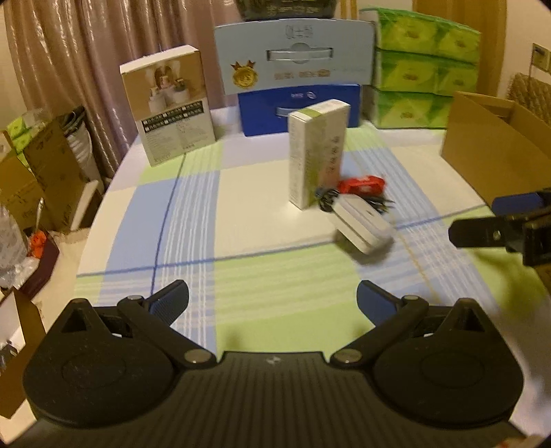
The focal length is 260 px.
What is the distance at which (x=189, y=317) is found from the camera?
23.0 cm

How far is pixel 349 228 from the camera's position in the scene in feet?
0.812

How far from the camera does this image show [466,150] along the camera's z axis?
1.053 ft

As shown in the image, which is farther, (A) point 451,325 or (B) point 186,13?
(B) point 186,13

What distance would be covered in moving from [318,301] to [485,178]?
0.321 metres

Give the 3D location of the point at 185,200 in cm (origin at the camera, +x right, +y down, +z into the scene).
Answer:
(-12.8, -2.7, 35.5)

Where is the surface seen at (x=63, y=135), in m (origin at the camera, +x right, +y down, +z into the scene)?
(-1.014, -0.404, 0.880)

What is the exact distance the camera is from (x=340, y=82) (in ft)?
1.356

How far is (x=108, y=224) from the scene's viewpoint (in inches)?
13.03

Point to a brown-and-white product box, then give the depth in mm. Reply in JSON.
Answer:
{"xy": [171, 103], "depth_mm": 376}

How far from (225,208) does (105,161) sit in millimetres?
1434

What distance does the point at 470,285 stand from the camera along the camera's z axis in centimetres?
21.9

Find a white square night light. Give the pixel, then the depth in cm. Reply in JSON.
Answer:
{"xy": [362, 224], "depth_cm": 23.5}

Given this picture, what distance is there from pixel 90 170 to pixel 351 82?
4.550 feet

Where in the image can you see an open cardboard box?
(496, 152)

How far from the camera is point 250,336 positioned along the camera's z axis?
0.215m

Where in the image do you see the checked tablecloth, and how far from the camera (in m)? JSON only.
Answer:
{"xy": [241, 214], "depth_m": 0.328}

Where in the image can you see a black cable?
(375, 205)

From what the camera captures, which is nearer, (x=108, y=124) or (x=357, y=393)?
(x=357, y=393)

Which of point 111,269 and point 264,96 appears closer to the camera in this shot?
point 111,269

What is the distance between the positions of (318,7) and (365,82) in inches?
6.73

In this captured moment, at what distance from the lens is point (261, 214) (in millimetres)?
324

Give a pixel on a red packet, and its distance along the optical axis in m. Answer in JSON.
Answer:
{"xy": [363, 184], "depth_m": 0.309}
